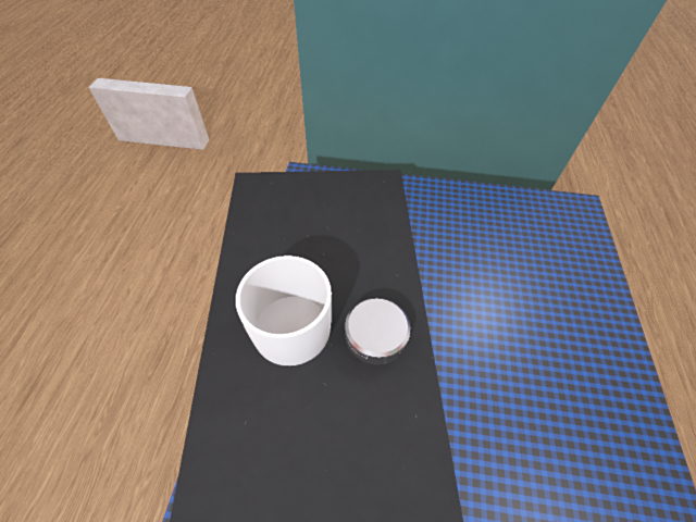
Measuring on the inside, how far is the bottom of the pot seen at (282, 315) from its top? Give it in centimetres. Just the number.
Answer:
8.9
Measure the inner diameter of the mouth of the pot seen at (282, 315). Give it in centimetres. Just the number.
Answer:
10.3
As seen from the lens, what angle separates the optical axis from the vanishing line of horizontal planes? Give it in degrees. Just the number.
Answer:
54
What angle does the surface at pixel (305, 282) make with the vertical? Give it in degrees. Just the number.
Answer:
2
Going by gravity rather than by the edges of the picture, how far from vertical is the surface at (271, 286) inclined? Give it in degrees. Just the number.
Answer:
2
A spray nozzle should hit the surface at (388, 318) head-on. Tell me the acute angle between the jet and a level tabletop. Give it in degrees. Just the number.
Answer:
90
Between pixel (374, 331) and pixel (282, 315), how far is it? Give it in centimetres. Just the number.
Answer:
13.5
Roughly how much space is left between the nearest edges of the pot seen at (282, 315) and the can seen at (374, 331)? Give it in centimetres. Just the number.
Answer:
1.9
